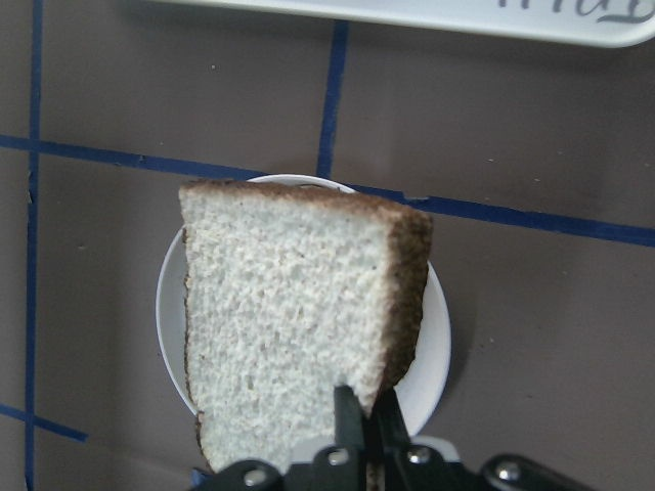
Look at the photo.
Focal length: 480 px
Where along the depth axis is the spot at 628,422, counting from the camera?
The spot at 628,422 appears at a camera distance of 0.276 metres.

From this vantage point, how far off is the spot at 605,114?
The distance from the camera to the spot at 605,114 is 0.259 metres.

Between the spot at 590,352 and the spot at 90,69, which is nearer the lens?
Measured from the camera, the closer of the spot at 90,69 and the spot at 590,352 is the spot at 590,352.

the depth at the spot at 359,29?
The camera depth at the spot at 359,29 is 0.292 metres.

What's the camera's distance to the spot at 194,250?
The distance from the camera to the spot at 194,250 is 0.196 metres.

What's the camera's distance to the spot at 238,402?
The spot at 238,402 is at a depth of 0.190 metres.

